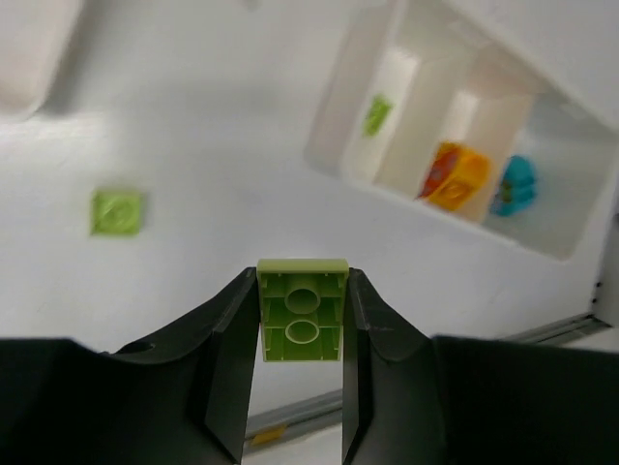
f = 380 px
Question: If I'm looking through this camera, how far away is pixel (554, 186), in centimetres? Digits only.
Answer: 41.8

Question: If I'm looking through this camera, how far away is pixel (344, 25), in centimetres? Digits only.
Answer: 32.0

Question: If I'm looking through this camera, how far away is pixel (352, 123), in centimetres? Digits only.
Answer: 26.1

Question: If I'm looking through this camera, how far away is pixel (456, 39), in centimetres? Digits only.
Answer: 29.8

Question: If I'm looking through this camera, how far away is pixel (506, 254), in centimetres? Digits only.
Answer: 48.4

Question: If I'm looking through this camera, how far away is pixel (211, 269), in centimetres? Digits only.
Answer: 32.9

